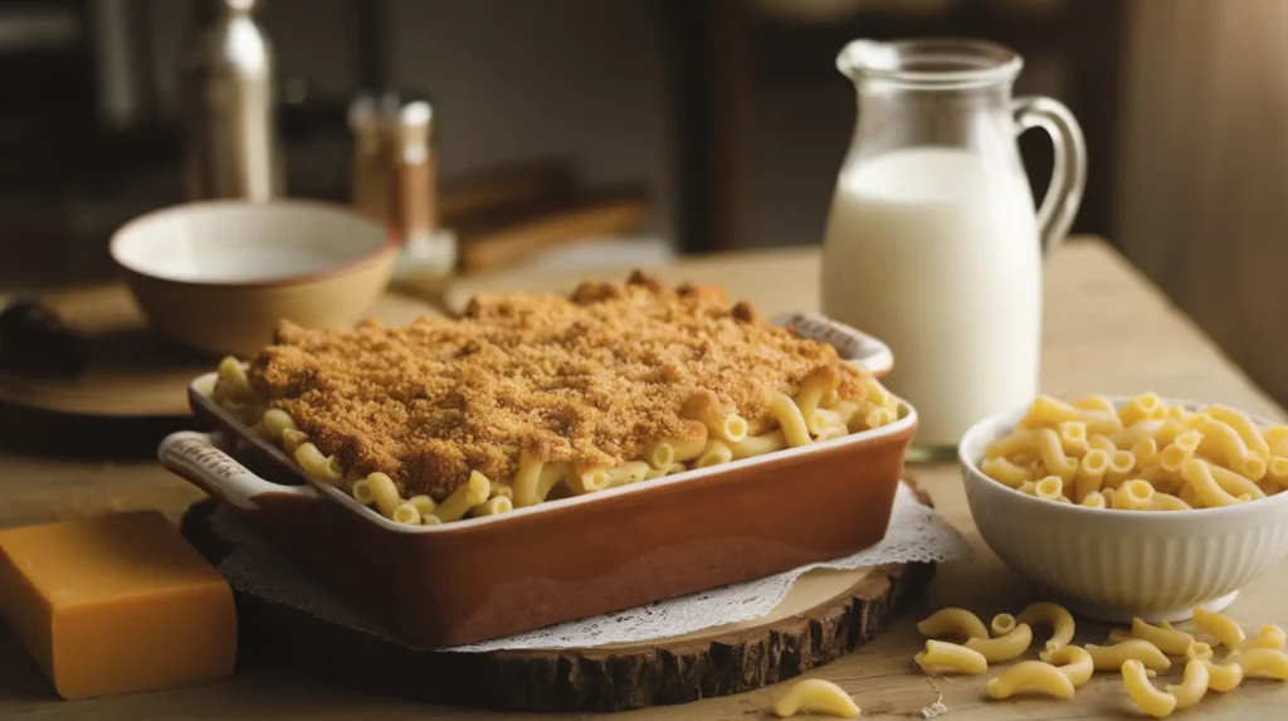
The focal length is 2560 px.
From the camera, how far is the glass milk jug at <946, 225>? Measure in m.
1.211
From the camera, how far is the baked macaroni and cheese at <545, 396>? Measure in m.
1.056
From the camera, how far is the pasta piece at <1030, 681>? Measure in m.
1.013
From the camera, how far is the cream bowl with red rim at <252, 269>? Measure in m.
1.404
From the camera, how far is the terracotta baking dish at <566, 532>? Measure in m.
1.008
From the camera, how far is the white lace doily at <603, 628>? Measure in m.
1.028
